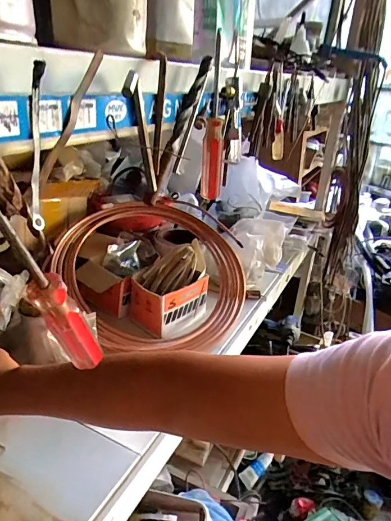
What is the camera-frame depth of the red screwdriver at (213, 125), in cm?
36.6
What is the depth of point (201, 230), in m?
0.70
